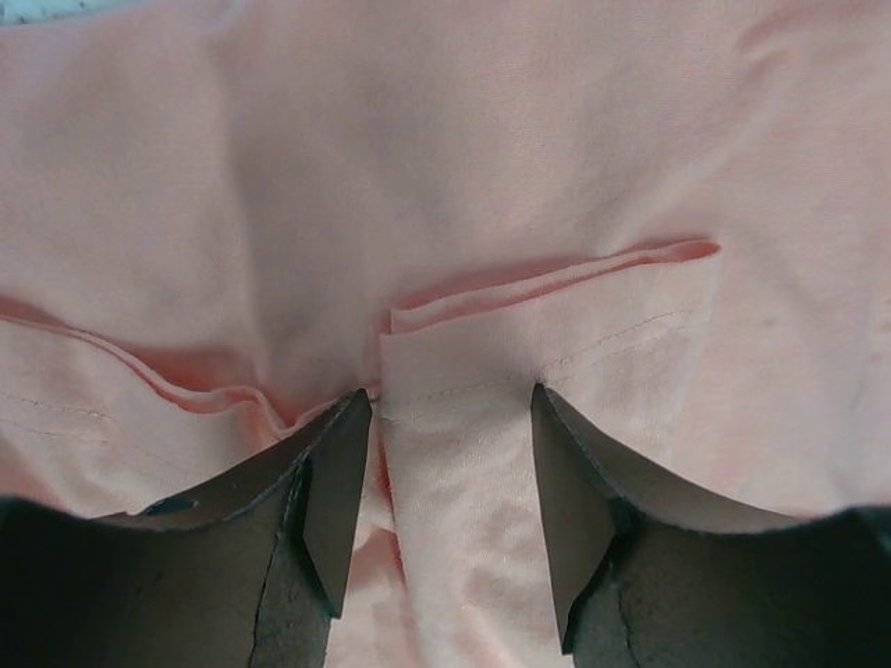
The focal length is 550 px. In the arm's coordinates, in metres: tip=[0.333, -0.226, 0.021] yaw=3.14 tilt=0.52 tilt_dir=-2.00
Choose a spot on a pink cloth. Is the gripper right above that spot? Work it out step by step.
Pink cloth: at (276, 205)
Spot straight below the gripper: (440, 388)
Gap right in the image ≈ -0.038 m
Gap up in the image ≈ 0.054 m
Image right, in the arm's axes = (cos(yaw), sin(yaw)) = (cos(3.14), sin(3.14)) = (-1.000, 0.002)
Image up, in the arm's axes = (-sin(yaw), cos(yaw)) = (-0.002, -1.000)
Move = gap right × image right + gap up × image up = -0.038 × (-1.000, 0.002) + 0.054 × (-0.002, -1.000) = (0.038, -0.054) m
Target = tip + move = (0.333, -0.226) + (0.038, -0.054) = (0.371, -0.280) m
Length of the move = √(0.038² + (-0.054)²) = 0.066 m
Lined up (within 0.02 m)? 0.066 ≥ 0.02, so no
